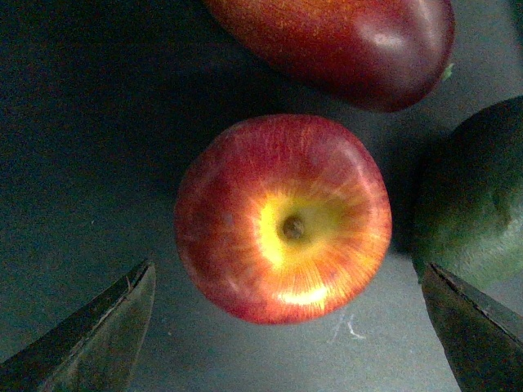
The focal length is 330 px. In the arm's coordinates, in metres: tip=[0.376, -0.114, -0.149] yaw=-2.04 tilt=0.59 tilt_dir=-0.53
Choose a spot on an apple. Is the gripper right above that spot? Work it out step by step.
Apple: pixel (283, 219)
Spot straight below the gripper: (286, 272)
Error right in the picture ≈ -0.001 m
Error up in the picture ≈ 0.016 m
Picture right, in the arm's axes = (cos(yaw), sin(yaw)) = (cos(-2.04), sin(-2.04)) = (-0.452, -0.892)
Picture up, in the arm's axes = (-sin(yaw), cos(yaw)) = (0.892, -0.452)
Move = error right × picture right + error up × picture up = -0.001 × (-0.452, -0.892) + 0.016 × (0.892, -0.452) = (0.015, -0.006) m
Goal = tip + move = (0.376, -0.114) + (0.015, -0.006) = (0.391, -0.120) m
Length of the move = √(0.015² + (-0.006)²) = 0.016 m
Lined up (within 0.02 m)? 0.016 < 0.02, so yes
